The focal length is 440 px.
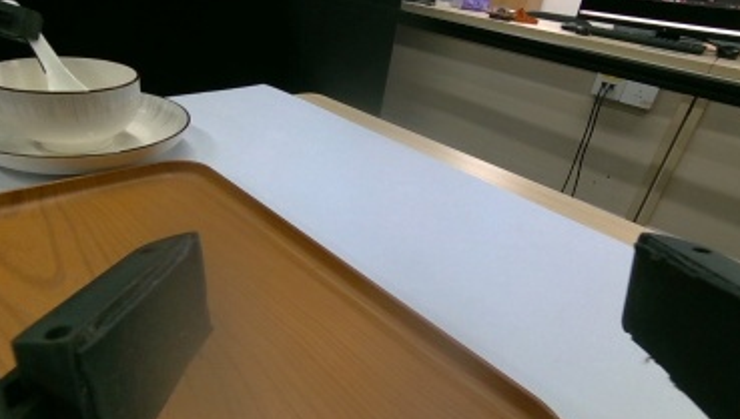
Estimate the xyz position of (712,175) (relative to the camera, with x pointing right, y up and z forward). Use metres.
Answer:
(0.967, 0.096, 1.207)

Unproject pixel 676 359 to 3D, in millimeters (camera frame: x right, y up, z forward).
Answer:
(55, -27, 77)

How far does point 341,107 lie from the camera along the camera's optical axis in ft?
2.262

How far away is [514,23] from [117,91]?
1248 millimetres

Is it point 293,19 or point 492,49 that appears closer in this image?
point 293,19

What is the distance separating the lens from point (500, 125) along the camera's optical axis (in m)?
1.542

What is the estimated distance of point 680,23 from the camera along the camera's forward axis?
1.388 meters

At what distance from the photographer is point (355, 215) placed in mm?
367

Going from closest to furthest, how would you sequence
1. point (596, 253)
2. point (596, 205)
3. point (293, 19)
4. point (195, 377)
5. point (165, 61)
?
point (195, 377)
point (596, 253)
point (165, 61)
point (293, 19)
point (596, 205)

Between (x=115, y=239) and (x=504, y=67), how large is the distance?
4.660 ft

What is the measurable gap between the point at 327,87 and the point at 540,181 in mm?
824

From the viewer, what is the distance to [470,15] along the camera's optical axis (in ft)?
4.533

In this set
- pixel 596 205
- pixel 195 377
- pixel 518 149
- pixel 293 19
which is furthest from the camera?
pixel 518 149

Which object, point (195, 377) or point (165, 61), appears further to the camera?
point (165, 61)

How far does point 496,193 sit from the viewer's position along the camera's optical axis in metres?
0.439

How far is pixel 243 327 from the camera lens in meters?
0.238

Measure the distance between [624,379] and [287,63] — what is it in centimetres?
93.2

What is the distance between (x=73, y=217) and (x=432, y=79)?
1504 millimetres

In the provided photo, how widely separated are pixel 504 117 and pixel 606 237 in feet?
3.998

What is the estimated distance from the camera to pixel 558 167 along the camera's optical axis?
145.8 cm

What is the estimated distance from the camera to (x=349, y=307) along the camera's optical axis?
0.263 metres

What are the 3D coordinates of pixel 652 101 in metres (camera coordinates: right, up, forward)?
(0.803, 0.308, 1.224)
